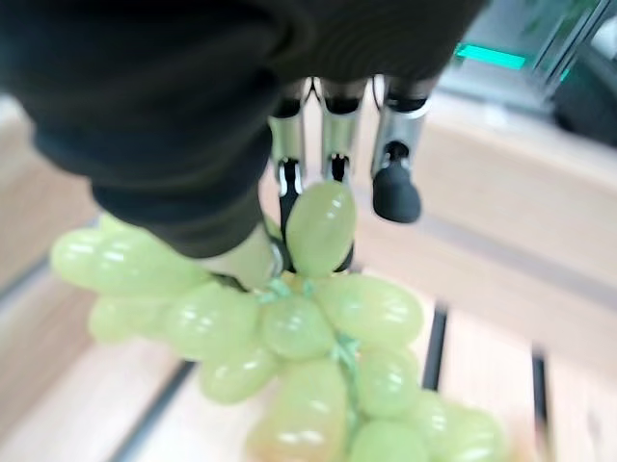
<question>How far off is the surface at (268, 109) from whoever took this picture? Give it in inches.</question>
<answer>Somewhere near 2.3 in.</answer>
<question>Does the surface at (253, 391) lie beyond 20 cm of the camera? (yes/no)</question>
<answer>no</answer>
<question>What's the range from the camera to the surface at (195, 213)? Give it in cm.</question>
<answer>6.2 cm from the camera.</answer>
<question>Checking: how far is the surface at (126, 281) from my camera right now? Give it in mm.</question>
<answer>123 mm from the camera.</answer>
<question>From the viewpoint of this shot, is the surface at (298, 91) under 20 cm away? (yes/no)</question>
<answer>yes</answer>
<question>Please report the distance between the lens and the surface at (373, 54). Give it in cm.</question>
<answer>Around 6.4 cm.</answer>
